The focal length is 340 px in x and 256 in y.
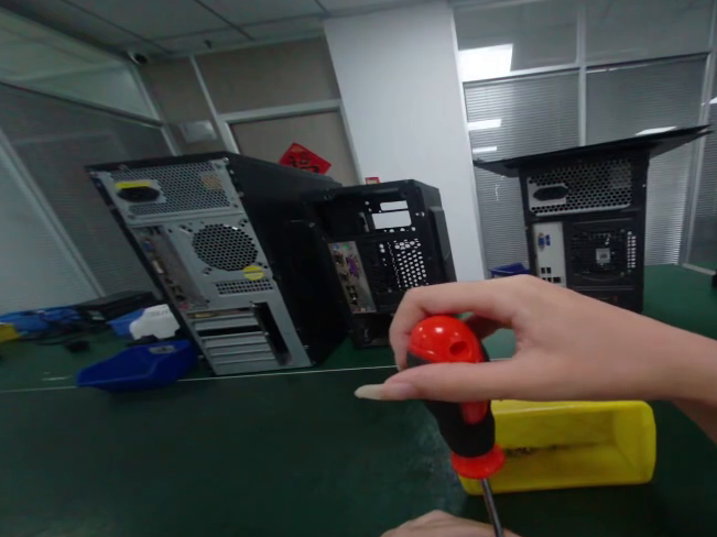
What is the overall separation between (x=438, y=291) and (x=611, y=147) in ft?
1.447

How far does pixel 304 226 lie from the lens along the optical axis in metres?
0.605

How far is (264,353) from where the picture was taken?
619 mm

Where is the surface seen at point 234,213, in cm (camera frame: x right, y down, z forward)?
(-15.5, -9.4, 55.5)

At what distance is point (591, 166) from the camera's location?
1.365ft

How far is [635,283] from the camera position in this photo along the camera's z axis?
0.408m

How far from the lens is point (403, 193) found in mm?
528

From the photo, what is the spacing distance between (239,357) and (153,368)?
0.130 meters

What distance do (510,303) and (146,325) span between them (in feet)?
3.649

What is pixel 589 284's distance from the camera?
45.2 cm

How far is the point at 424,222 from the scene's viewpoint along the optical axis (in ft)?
1.717

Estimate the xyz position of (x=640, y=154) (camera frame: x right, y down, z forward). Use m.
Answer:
(0.351, -0.201, 0.380)

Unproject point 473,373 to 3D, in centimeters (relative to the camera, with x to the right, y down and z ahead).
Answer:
(3.6, 4.5, 10.3)

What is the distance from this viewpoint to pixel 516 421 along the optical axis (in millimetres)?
260

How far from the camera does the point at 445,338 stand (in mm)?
125

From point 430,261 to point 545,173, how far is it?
23.8cm
